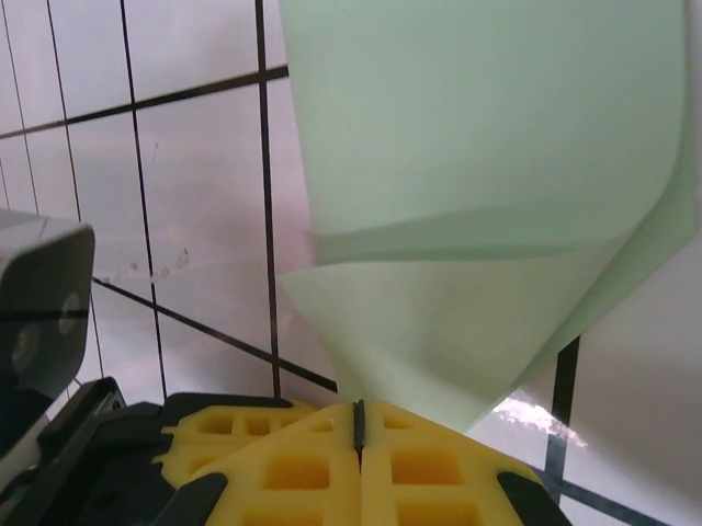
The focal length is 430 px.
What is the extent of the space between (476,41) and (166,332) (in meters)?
0.20

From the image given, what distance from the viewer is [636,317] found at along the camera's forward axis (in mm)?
82

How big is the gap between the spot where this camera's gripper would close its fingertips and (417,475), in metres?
0.02

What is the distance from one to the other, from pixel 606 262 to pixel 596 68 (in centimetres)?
3.7

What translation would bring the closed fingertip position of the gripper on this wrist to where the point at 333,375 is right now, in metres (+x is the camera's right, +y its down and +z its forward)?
(-0.008, 0.001, 0.050)

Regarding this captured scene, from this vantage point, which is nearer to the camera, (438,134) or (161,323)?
(438,134)

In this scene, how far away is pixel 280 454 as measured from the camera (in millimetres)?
70

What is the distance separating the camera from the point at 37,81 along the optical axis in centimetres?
29.3

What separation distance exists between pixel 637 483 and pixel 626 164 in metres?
0.06

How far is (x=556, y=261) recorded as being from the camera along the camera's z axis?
0.09 meters

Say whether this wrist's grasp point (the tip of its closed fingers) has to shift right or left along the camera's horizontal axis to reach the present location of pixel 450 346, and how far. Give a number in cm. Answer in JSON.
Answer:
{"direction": "right", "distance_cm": 2.3}

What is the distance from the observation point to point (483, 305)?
10.3 cm

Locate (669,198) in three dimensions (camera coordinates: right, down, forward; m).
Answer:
(0.056, -0.012, 0.076)

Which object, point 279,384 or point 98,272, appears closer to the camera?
point 279,384

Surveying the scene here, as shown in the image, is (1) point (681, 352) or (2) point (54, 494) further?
(2) point (54, 494)

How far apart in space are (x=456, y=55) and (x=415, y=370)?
80mm

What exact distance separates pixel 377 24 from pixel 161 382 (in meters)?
0.21

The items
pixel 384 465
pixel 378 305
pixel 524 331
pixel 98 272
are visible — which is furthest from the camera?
pixel 98 272

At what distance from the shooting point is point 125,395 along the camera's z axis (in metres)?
0.28

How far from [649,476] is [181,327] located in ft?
0.62

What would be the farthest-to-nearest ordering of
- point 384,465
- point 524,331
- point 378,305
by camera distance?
1. point 378,305
2. point 524,331
3. point 384,465

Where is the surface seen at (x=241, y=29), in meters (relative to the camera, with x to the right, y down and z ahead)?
(-0.036, -0.080, 0.144)

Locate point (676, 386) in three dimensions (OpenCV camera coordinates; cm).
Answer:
(6.1, 2.2, 8.0)

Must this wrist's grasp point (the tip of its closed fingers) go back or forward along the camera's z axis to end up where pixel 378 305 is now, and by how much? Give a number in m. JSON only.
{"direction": "forward", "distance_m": 0.032}

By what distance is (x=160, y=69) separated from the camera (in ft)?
0.60

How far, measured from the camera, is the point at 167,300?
217 millimetres

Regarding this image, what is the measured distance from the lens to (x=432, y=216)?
0.11 meters
